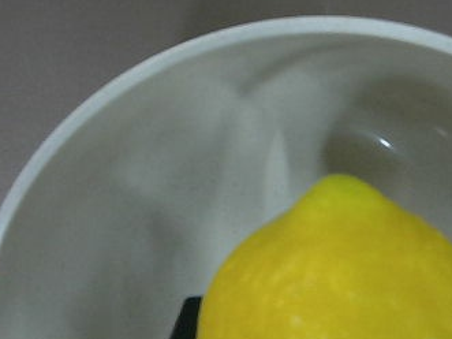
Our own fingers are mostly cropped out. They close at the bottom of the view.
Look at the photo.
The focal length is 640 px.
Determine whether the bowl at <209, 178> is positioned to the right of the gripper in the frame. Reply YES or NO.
NO.
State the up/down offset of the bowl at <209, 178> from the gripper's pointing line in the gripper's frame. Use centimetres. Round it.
up: 3
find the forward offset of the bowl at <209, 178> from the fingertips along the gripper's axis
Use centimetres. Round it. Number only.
4
